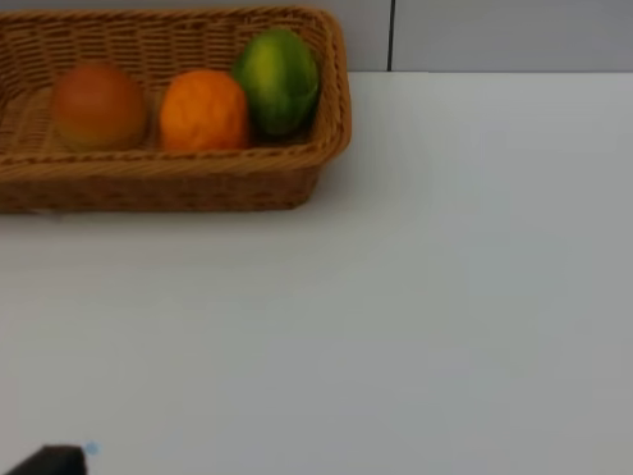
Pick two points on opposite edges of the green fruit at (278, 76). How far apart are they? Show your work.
Physical size ≈ 7.1 cm
Endpoints: (261, 33), (299, 128)
Size in the image = √((299 − 261)² + (128 − 33)²) = 102 px
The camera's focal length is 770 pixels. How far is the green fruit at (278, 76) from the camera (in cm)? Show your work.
Distance = focal length × physical size ÷ size in the image = 770 × 7.1 ÷ 102 = 53.6 cm
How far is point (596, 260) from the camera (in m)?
0.509
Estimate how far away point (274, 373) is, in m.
0.450
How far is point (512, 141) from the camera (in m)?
0.596
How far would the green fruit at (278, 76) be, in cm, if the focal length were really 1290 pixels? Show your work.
Distance = focal length × physical size ÷ size in the image = 1290 × 7.1 ÷ 102 = 89.8 cm
